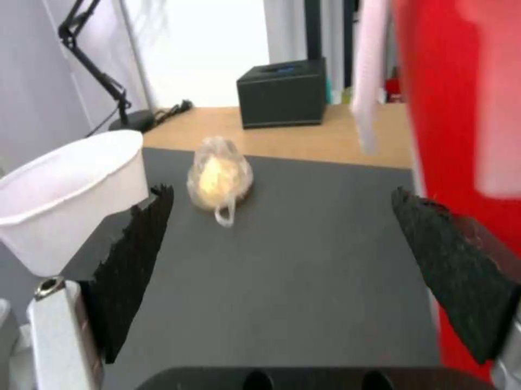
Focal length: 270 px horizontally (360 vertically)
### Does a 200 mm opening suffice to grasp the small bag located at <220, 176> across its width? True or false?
True.

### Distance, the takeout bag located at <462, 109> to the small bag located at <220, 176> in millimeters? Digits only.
341

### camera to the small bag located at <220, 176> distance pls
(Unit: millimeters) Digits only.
421

